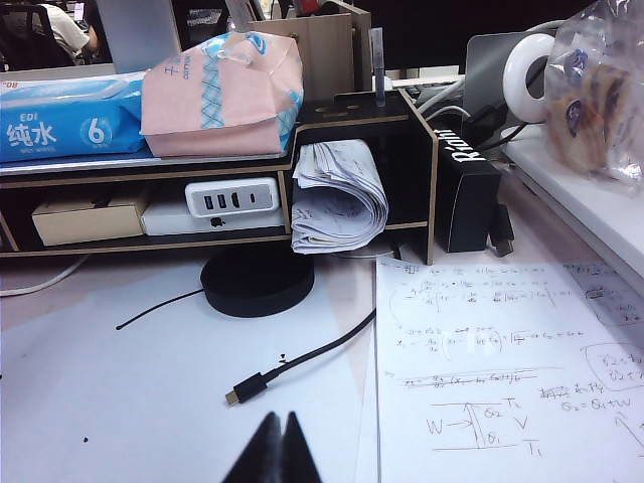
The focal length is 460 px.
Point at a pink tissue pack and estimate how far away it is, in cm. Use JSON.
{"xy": [224, 98], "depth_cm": 35.4}
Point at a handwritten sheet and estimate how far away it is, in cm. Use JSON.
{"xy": [510, 377], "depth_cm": 29.9}
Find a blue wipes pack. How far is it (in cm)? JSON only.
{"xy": [91, 115], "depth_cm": 36.7}
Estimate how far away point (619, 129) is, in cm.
39.6
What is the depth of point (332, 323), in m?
0.360
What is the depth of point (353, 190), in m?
0.352
